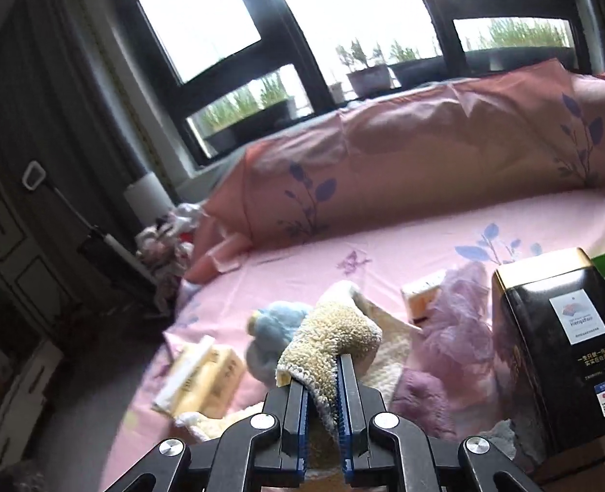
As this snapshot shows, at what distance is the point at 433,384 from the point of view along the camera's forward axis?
23.1 cm

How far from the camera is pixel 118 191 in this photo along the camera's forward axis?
49.73 inches

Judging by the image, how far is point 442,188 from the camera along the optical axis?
50.4 centimetres

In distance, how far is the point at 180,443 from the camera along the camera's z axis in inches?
2.36

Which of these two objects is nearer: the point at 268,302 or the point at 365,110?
the point at 268,302

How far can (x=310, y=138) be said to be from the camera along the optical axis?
61.8cm

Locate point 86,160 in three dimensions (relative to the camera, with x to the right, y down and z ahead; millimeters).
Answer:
(-1093, -473, 1187)

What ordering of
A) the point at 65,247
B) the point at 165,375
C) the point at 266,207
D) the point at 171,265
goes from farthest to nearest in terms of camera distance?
the point at 65,247 → the point at 171,265 → the point at 266,207 → the point at 165,375

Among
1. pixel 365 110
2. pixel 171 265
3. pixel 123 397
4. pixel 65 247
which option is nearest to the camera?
pixel 365 110

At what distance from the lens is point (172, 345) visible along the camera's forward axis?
0.473 metres

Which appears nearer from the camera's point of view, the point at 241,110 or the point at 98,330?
the point at 241,110

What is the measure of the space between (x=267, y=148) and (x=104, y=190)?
111.8cm

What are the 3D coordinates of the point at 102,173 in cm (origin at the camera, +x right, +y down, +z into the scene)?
(-99.0, -38.9, 121.8)

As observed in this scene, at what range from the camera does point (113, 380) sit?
1.213 meters

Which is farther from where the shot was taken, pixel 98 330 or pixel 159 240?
pixel 98 330

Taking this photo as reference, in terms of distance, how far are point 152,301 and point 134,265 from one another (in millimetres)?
204

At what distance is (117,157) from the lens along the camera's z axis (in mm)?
1150

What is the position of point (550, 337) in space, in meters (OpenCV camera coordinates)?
(0.148, 0.049, 0.127)

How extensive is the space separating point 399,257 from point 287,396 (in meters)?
0.389

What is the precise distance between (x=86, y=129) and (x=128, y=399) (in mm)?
1267

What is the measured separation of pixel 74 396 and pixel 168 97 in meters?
1.725

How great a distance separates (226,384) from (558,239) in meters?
0.507

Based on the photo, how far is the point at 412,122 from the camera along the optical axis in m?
0.510
